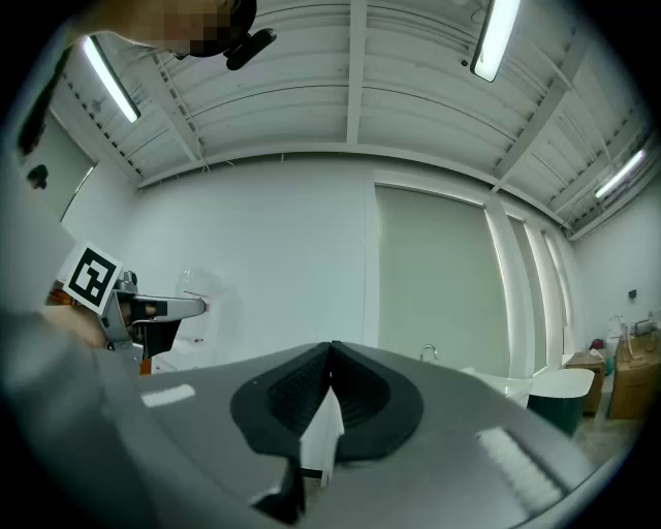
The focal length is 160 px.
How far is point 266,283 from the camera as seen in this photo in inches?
38.58

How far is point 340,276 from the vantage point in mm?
1005

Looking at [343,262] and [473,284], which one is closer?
[343,262]

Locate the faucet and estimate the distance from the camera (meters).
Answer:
(429, 353), 0.991 meters

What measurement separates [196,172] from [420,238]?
8.962 ft

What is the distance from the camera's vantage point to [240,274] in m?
1.000

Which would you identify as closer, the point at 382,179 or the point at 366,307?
the point at 366,307

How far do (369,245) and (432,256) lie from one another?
0.674m

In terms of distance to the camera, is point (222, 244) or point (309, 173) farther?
point (309, 173)

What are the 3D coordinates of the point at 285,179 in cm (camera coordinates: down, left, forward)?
(-77.7, 42.8, 134.0)

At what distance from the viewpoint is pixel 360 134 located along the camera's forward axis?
1.363 m

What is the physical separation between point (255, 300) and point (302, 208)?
77.4 centimetres

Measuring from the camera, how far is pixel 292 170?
1.385 m

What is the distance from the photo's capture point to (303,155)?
1.483 m

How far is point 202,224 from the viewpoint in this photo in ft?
3.802

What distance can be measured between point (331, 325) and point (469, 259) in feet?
4.930

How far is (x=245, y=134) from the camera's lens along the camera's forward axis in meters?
1.277

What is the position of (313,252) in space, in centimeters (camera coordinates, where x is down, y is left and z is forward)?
(-6.3, 12.1, 106.3)
